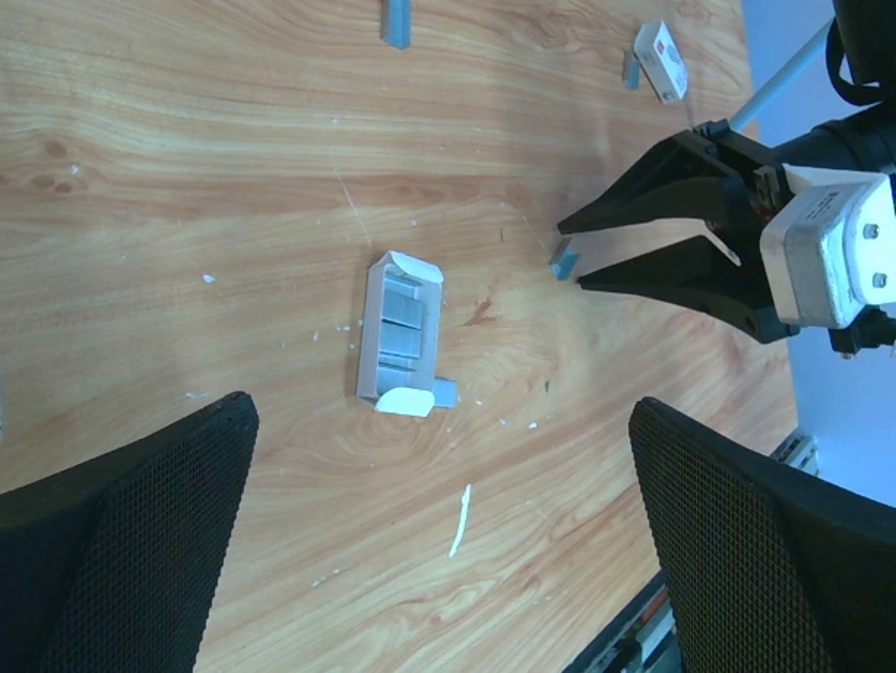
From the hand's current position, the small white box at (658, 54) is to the right.
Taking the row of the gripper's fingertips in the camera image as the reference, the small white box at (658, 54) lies above it.
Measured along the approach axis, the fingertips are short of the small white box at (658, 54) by 37.2 cm.
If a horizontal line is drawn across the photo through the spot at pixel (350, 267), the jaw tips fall below it.
